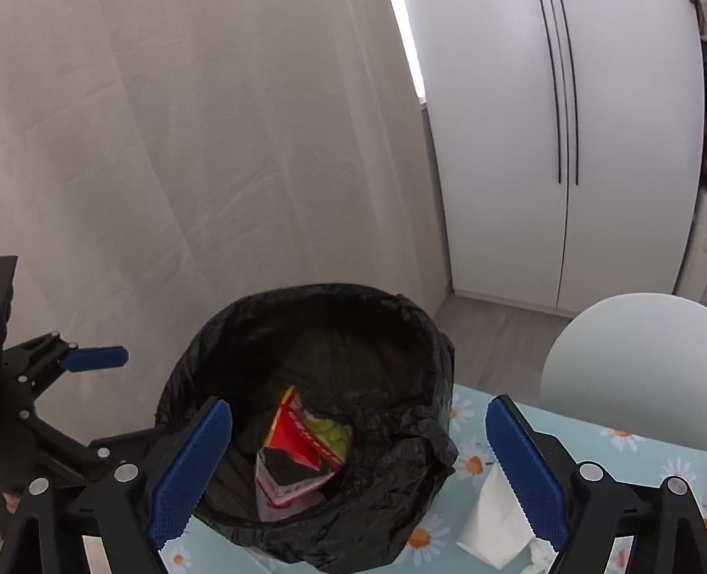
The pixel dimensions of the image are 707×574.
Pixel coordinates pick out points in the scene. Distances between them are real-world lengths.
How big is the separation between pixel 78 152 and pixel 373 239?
762mm

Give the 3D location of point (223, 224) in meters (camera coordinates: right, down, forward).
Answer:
(-0.225, -0.109, 0.571)

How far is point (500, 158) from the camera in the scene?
1.095 metres

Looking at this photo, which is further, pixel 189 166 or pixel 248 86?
pixel 248 86

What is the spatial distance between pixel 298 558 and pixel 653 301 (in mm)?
489

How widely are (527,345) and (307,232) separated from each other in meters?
1.037

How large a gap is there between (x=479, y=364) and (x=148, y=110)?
4.315 feet

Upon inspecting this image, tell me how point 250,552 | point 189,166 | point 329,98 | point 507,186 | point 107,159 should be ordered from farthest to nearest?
point 507,186, point 329,98, point 189,166, point 107,159, point 250,552

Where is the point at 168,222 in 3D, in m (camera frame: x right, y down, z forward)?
(-0.285, -0.103, 0.482)

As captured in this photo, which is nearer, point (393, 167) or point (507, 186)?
point (393, 167)

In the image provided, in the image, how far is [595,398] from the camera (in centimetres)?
38.8

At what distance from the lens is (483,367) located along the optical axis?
127.1 cm

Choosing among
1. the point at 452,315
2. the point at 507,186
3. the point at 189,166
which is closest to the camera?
the point at 189,166

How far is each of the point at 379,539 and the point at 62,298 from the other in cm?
47.3

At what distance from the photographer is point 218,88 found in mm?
494

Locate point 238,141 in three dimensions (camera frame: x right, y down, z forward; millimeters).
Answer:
(-201, -258, 559)

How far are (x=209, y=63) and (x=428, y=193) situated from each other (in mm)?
936

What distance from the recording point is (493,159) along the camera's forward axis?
1.113m

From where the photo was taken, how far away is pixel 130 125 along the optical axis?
15.37 inches

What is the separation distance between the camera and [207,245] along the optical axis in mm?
553

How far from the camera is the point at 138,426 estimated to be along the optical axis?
47.6cm

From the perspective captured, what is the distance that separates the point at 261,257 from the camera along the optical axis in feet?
2.160

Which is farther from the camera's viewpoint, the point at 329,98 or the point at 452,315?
the point at 452,315
